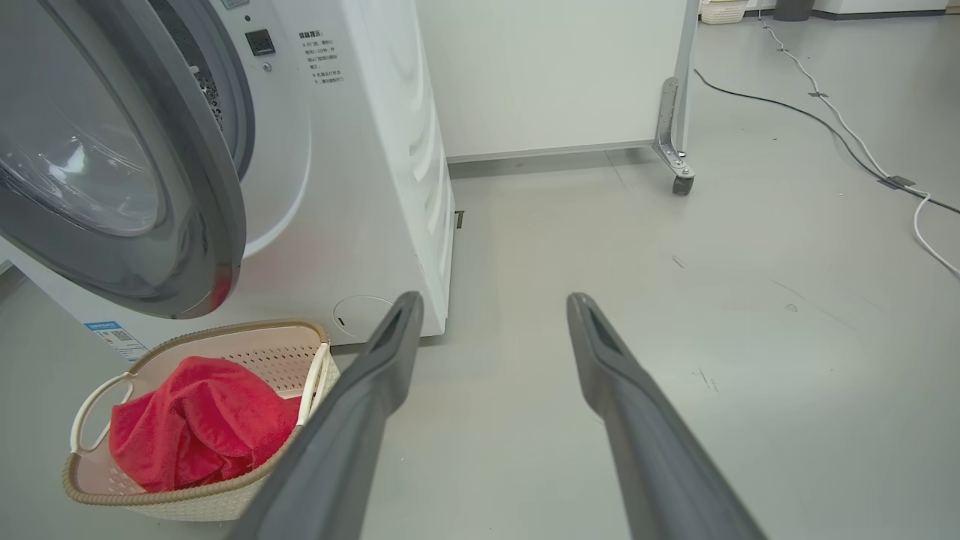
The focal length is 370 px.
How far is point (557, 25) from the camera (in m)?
0.796
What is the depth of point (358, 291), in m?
0.527
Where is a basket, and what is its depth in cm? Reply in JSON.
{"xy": [281, 347], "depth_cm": 52.2}
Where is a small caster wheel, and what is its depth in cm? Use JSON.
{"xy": [681, 182], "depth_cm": 86.6}
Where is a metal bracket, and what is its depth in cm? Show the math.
Pixel: (664, 148)
Opposite edges: (662, 92), (676, 175)
Apparent span = √((676 − 662)² + (175 − 92)²) = 84 px
True span ≈ 21.0 cm
Depth = focal length × true span ÷ apparent span = 370 × 21.0 ÷ 84 = 92.5 cm
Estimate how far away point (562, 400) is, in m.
0.522
